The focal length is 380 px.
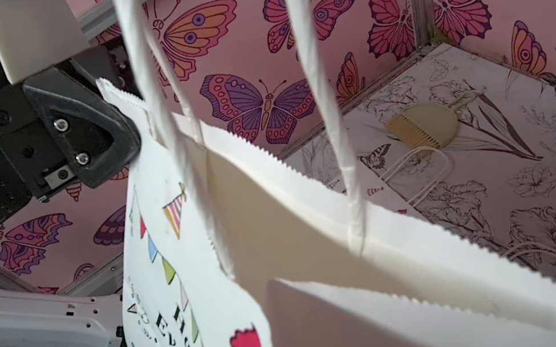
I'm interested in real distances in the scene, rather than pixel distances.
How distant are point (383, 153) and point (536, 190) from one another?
9.58 inches

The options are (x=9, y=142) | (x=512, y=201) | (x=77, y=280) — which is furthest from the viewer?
(x=77, y=280)

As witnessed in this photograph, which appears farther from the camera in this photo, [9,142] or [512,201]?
[512,201]

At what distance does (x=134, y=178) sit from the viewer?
0.635 feet

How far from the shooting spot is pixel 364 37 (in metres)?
0.854

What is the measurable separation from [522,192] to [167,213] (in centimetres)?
57.6

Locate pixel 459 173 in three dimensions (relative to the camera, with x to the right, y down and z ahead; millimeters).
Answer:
(294, 1, 627)

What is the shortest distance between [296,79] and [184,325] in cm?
71.9

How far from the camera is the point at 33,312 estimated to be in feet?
1.460

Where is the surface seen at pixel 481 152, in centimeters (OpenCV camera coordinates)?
(33.4, -3.1, 63.7)

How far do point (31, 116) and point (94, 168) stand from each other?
41 mm

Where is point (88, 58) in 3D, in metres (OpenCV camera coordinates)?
(-0.108, -0.061, 0.221)

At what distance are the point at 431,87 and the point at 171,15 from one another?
1.662ft

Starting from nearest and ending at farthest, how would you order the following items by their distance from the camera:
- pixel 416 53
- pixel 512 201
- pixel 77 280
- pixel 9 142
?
pixel 9 142, pixel 512 201, pixel 77 280, pixel 416 53

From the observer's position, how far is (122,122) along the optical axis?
17.7cm

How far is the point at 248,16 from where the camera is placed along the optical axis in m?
0.719

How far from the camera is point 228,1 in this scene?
27.12 inches

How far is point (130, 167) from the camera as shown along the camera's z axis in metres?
0.202

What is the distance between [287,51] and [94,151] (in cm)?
62.2

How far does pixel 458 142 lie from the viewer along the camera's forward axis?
66.8 cm

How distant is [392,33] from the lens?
883 mm
